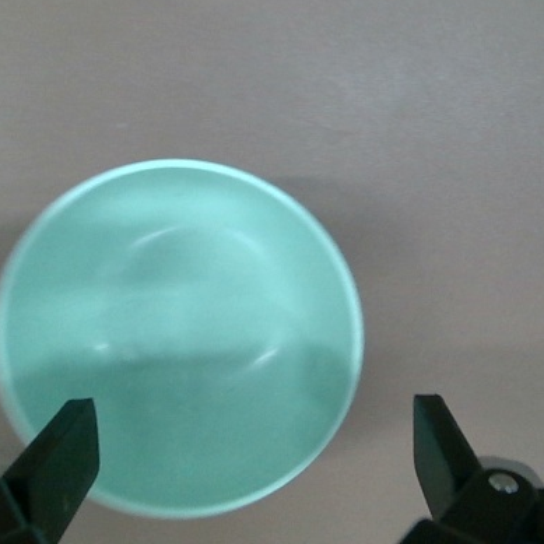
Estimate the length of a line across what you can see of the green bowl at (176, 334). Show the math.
Physical size ≈ 13.7 cm
Edges: (38, 220), (319, 455)
Apparent size = sqrt((319 - 38)^2 + (455 - 220)^2) = 366 px
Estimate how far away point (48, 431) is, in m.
0.13
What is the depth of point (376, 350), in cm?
24.1
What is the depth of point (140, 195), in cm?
20.9
